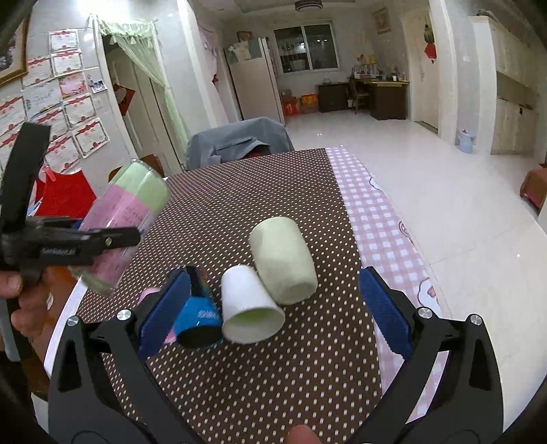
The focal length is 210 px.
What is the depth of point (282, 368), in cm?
19.6
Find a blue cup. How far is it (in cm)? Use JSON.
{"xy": [198, 318], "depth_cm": 21.0}
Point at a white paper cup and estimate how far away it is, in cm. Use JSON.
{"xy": [248, 304], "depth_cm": 20.7}
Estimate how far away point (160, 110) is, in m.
1.93
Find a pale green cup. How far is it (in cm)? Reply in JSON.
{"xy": [284, 260], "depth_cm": 25.0}
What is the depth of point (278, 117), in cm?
354.9
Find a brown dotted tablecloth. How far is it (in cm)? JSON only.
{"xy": [256, 191], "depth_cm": 52.2}
